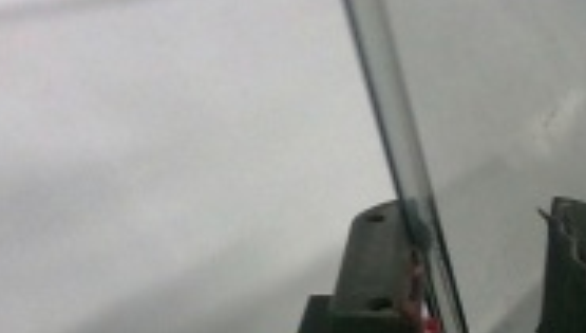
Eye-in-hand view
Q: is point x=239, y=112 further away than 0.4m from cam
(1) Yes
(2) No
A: 2
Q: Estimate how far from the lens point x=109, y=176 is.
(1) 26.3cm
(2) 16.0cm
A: 2
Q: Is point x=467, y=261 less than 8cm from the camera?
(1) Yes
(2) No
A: 2
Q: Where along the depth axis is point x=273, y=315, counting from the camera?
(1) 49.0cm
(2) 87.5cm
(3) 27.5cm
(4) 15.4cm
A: 4
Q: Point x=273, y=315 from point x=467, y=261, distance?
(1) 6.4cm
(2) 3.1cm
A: 1
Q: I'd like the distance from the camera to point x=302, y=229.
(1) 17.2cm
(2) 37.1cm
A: 1
